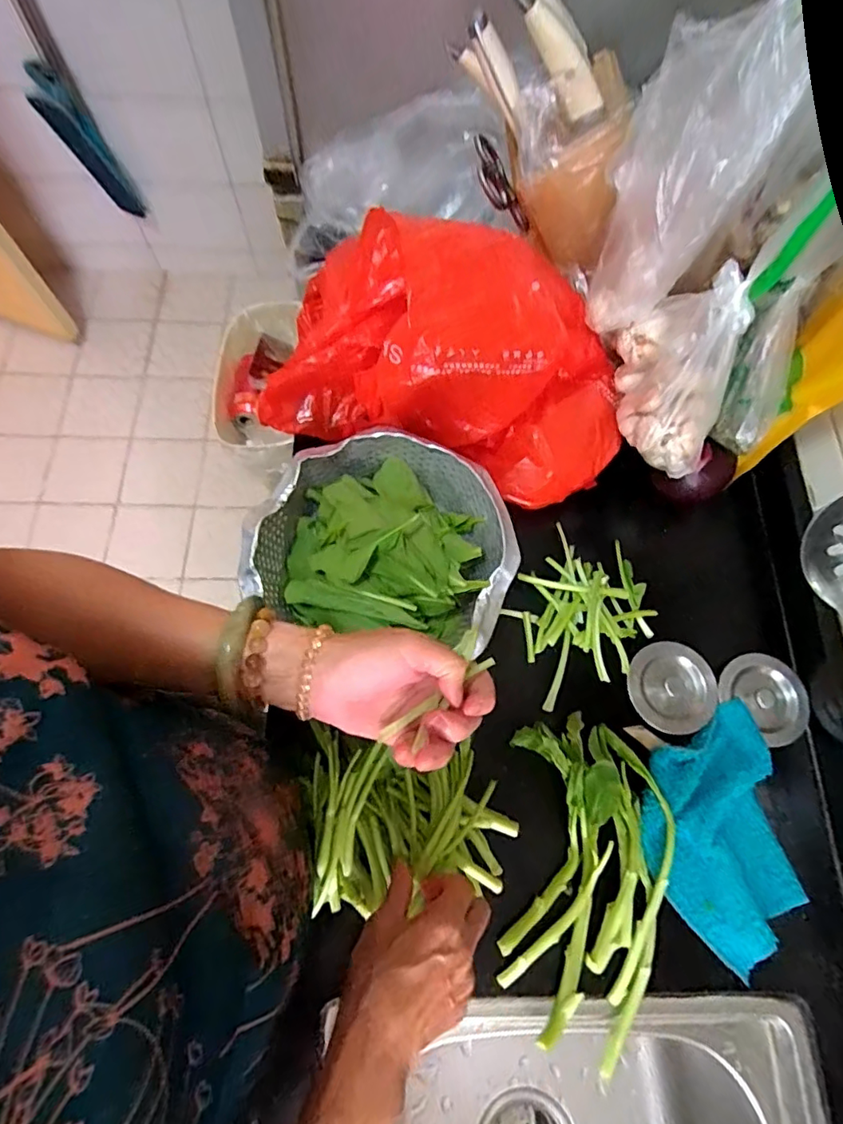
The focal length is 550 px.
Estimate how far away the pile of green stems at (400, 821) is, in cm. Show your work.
Edge pixels: (311, 825), (518, 825)
Real span ~ 17.9 cm
Apparent span = 518 - 311 = 207 px
Distance from the camera = focal length * real span / apparent span = 550 * 17.9 / 207 = 47.6 cm
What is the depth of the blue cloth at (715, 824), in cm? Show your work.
Edge pixels: (689, 744), (748, 983)
Real span ~ 22.2 cm
Apparent span = sqrt((748 - 689)**2 + (983 - 744)**2) = 246 px
Distance from the camera = focal length * real span / apparent span = 550 * 22.2 / 246 = 49.6 cm
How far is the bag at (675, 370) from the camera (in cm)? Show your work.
Edge pixels: (730, 261), (657, 470)
Real span ~ 18.9 cm
Apparent span = sqrt((730 - 657)**2 + (470 - 261)**2) = 221 px
Distance from the camera = focal length * real span / apparent span = 550 * 18.9 / 221 = 47.0 cm
